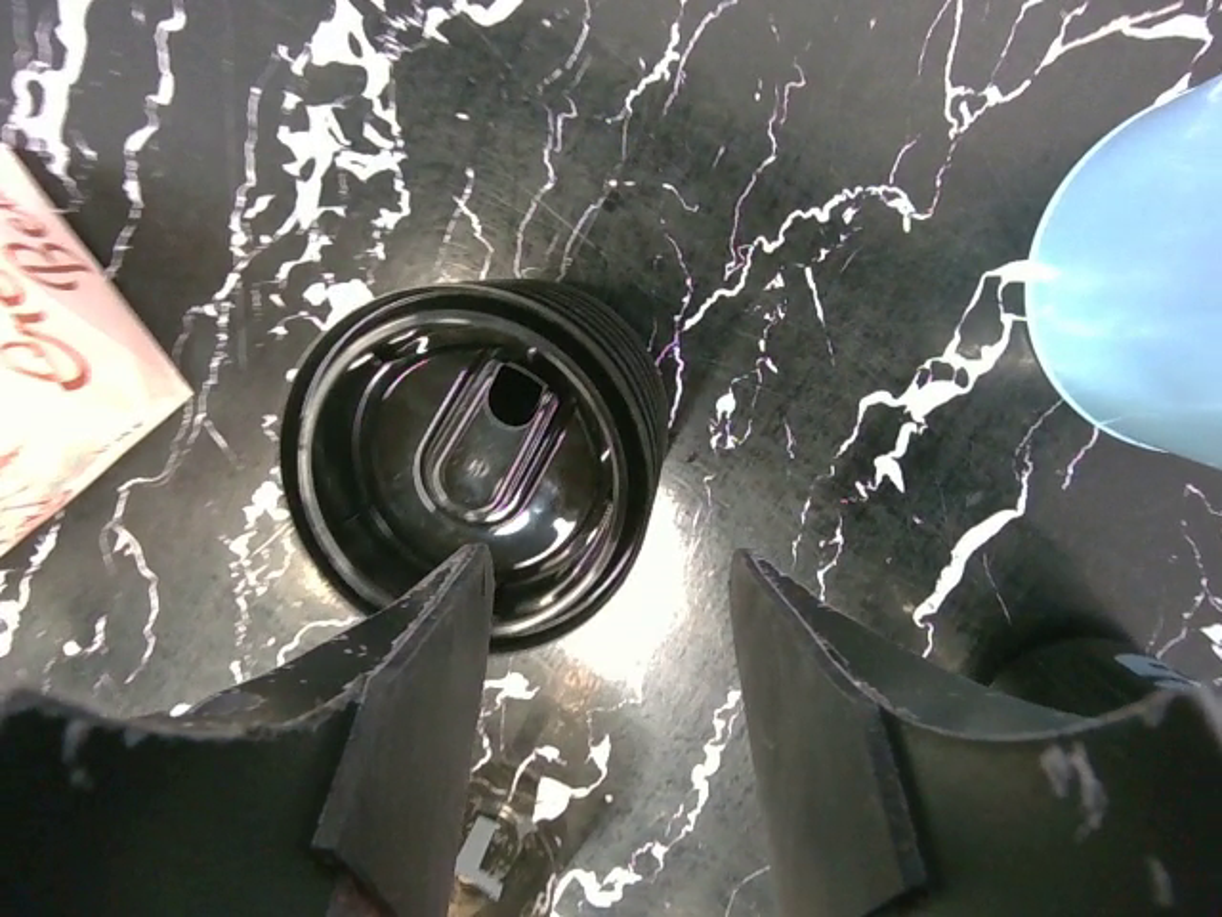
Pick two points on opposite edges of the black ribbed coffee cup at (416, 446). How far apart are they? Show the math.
Actual size ≈ 9.0 cm
Edges: (284, 422), (655, 490)
Size in the image = √((655 − 284)² + (490 − 422)²) = 377 px
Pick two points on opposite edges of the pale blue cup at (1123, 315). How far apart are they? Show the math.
Actual size ≈ 9.1 cm
Edges: (1123, 123), (1123, 440)
Size in the image = 440 − 123 = 317 px
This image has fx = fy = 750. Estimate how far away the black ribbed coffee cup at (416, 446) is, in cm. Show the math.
Depth = focal length × actual size ÷ size in the image = 750 × 9.0 ÷ 377 = 17.9 cm
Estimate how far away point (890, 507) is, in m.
0.246
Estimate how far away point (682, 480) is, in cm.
25.6
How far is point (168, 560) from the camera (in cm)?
29.4
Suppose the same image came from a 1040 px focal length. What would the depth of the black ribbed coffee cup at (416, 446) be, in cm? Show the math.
Depth = focal length × actual size ÷ size in the image = 1040 × 9.0 ÷ 377 = 24.8 cm
